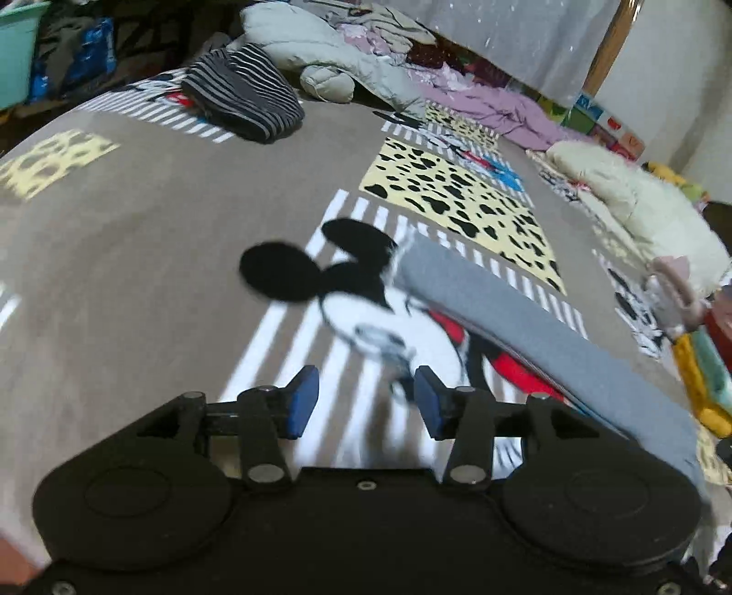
- How far away does the printed bedspread seen at [137, 256] sit from the point where this was shot (millimeters)? Answer in a sentence. Don't guess: give 'skip' if it isn't shown.
- The printed bedspread seen at [137, 256] is at a depth of 199 millimeters.
- farther from camera: the surface at [335, 194] or the surface at [175, 219]? Answer in a sentence.
- Out of the surface at [335, 194] and the surface at [175, 219], the one further from the camera is the surface at [335, 194].
- How far is the surface at [469, 373] located from the folded striped garment seen at [247, 99] (millimeters)? Answer in a sentence. Don't guess: give 'skip' if it isn't shown.
- The real-world distance between the surface at [469, 373] and the folded striped garment seen at [247, 99] is approximately 419 millimeters.
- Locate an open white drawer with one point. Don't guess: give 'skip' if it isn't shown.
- skip
